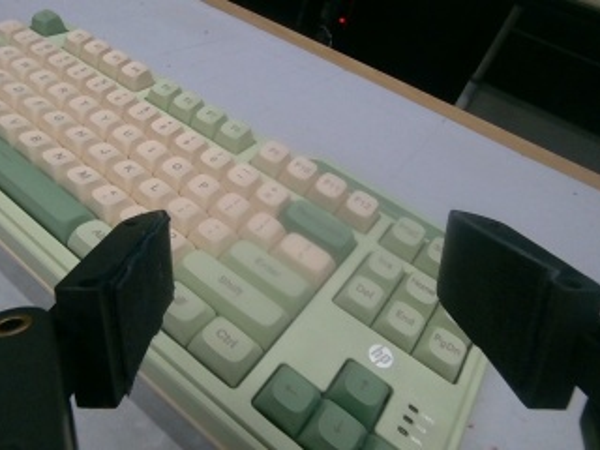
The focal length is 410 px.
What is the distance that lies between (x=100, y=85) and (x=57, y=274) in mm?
135

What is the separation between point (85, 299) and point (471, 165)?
353mm

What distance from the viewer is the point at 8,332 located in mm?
60

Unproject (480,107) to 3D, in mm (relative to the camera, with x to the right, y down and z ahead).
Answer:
(674, -439, 1567)

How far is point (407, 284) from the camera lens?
0.18 m

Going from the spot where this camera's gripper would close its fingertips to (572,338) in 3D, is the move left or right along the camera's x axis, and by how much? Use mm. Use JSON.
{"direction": "right", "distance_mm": 45}

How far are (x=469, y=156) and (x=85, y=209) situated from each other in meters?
0.32

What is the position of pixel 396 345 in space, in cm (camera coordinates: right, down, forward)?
(3.9, 4.9, 16.9)

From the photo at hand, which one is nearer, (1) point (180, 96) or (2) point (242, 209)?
(2) point (242, 209)

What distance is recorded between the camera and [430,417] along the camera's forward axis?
0.15m

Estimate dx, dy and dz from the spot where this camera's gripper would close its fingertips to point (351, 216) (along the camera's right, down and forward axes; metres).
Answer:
(0.025, -0.011, 0.096)

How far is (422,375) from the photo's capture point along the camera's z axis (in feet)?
0.53

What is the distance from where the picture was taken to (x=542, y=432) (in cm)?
19.0

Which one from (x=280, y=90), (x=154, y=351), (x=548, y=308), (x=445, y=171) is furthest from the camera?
(x=280, y=90)

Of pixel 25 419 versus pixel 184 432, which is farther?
pixel 184 432

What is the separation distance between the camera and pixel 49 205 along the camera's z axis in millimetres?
170

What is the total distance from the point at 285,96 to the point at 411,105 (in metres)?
0.14

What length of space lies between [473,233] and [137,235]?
2.79 inches

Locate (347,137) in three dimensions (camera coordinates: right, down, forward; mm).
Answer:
(39, -72, 341)

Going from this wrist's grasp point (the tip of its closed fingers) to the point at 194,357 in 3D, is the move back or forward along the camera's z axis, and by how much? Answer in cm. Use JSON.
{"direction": "forward", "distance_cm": 3.6}

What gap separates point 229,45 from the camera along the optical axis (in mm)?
422

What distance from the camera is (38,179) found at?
0.18 meters

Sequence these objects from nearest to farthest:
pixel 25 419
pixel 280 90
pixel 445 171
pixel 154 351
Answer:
pixel 25 419, pixel 154 351, pixel 445 171, pixel 280 90

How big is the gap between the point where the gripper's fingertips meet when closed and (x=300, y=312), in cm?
6.4

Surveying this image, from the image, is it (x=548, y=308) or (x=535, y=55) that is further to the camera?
(x=535, y=55)

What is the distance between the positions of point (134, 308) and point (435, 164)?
1.034 feet

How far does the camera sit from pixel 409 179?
0.32 m
